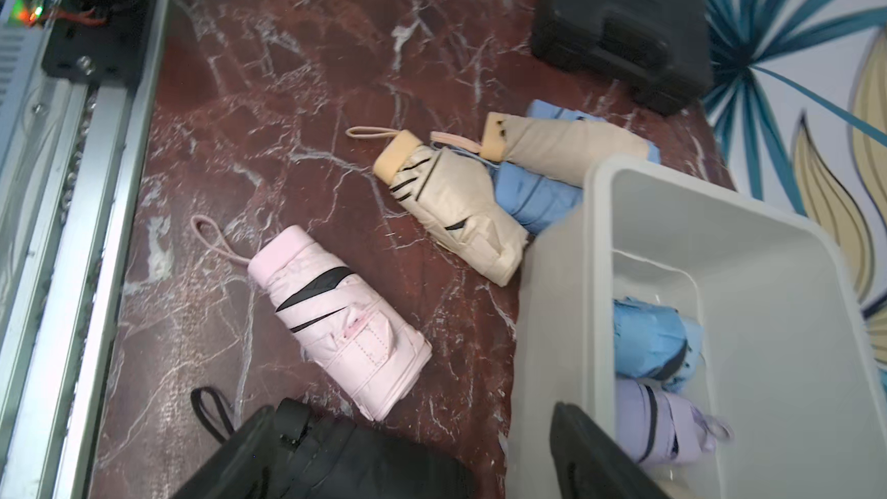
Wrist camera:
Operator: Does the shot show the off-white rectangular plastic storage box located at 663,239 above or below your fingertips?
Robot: Above.
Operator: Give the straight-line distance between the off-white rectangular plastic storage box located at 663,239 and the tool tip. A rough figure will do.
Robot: Roughly 12 in.
